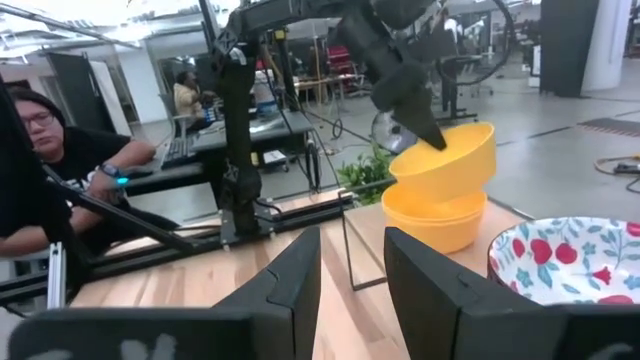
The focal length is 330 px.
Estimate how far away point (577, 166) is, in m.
2.917
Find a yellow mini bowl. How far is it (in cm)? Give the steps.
Pixel: (447, 174)
Endpoints: (397, 180), (495, 150)
Span in the image = √((495 - 397)² + (180 - 150)²) = 102 px
True span ≈ 11.0 cm
Distance from the camera = focal length × true span / span in the image = 330 × 11.0 / 102 = 35.6 cm
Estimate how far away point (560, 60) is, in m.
4.669
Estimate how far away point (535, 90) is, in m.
5.264
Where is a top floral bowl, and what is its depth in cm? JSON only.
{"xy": [563, 259], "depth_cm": 24.5}
